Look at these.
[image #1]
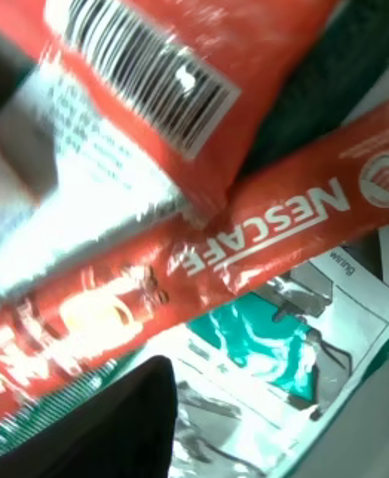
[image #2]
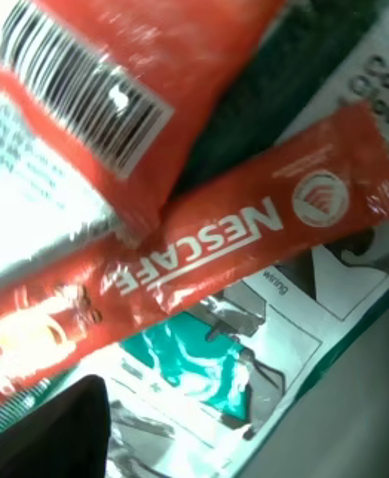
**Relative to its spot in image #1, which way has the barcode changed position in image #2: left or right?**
left

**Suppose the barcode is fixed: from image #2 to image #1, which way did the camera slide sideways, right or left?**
left

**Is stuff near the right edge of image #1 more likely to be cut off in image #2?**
no

